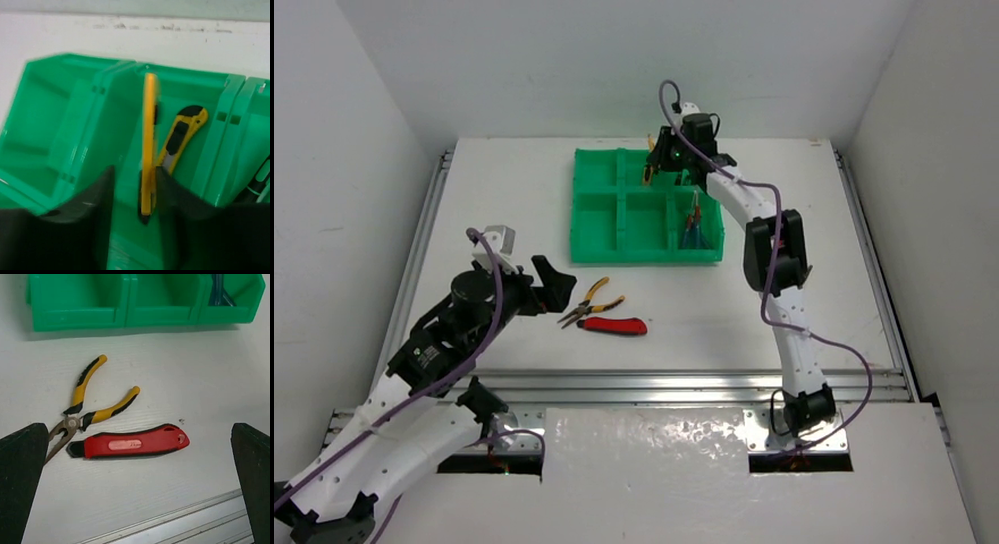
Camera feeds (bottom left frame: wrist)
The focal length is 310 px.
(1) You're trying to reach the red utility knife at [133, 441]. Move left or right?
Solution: left
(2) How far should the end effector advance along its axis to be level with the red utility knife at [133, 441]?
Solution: approximately 4.7 inches
